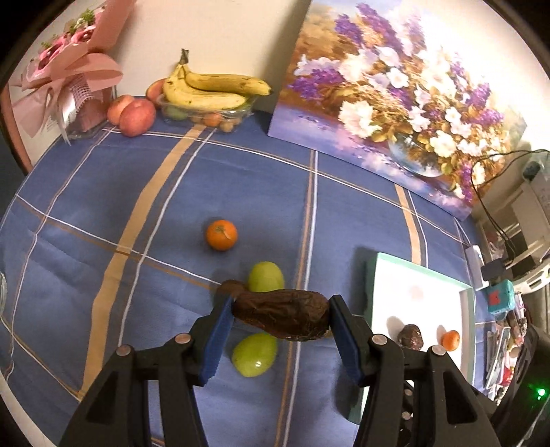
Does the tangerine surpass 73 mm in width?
no
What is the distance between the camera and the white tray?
296 mm
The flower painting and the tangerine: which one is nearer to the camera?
the tangerine
